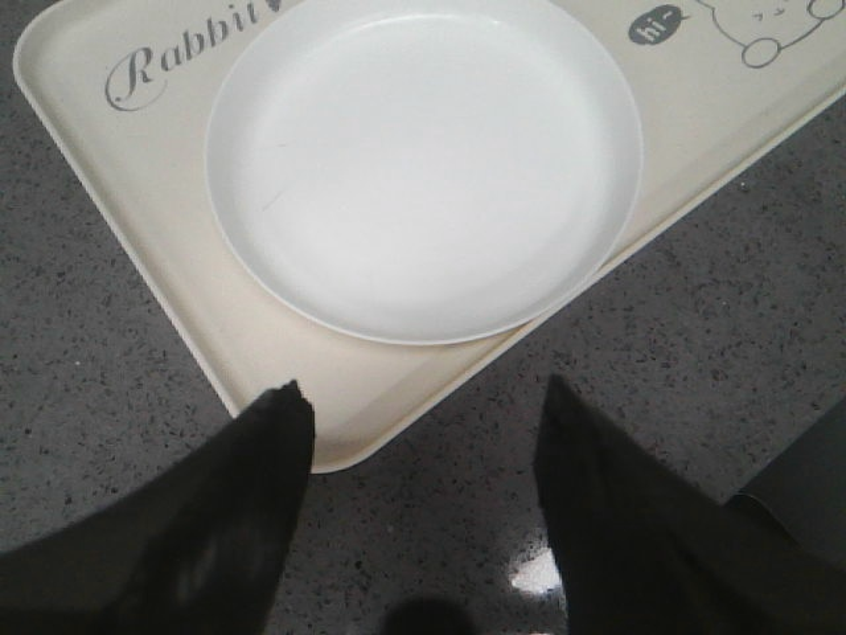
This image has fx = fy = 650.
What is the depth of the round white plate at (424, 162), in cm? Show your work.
Real span ≈ 18.1 cm
Opposite edges: (206, 171), (639, 171)
Span in pixels = 639 - 206 = 433 px
Depth = focal length × real span / span in pixels = 650 × 18.1 / 433 = 27.2 cm
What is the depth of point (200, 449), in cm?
9.2
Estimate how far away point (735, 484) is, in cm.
23.9
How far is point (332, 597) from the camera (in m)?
0.229
